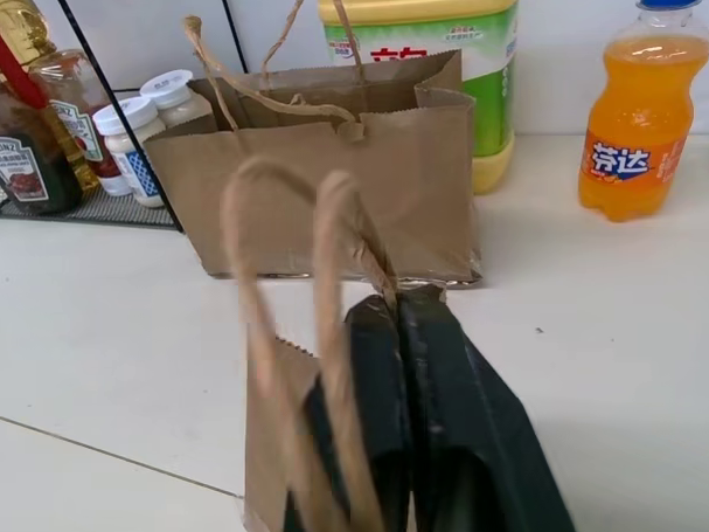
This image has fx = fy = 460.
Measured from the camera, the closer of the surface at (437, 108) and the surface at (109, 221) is the surface at (437, 108).
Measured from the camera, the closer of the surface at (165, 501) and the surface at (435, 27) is the surface at (165, 501).
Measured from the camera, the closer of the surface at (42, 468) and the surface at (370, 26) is the surface at (42, 468).
